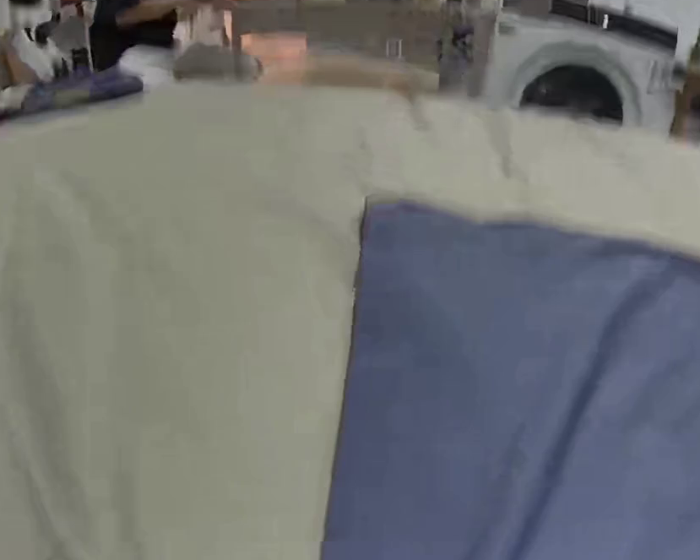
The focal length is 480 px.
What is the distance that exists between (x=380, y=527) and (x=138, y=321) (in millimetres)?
212

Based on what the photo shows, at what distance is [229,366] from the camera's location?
28.2 cm

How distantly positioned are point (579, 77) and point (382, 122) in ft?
3.36

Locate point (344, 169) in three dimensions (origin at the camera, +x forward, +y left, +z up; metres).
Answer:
(0.536, 0.008, 0.124)

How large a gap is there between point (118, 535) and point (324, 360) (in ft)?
0.51

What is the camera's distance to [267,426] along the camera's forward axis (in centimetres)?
24.9

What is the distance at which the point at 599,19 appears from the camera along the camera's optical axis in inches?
48.16

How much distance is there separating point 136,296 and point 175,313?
4.1cm

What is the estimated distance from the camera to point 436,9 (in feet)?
4.62

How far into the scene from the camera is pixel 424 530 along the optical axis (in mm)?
204

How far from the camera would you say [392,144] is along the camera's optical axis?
2.050 ft

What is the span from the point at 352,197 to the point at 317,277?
0.472ft

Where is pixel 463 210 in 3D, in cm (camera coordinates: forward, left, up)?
(46.2, -10.8, 7.0)

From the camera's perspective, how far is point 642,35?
1.22 meters

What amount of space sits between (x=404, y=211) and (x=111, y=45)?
166.9cm

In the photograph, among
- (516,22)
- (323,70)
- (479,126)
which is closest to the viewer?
(479,126)

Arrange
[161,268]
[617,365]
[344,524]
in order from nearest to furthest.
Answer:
[344,524], [617,365], [161,268]

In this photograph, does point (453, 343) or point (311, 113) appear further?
point (311, 113)

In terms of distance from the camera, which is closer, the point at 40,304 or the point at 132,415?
the point at 132,415

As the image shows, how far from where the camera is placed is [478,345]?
0.31 m

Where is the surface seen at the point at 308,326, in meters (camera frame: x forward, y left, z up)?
(0.314, 0.027, -0.030)

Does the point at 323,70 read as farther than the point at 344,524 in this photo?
Yes

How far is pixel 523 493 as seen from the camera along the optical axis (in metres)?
0.22
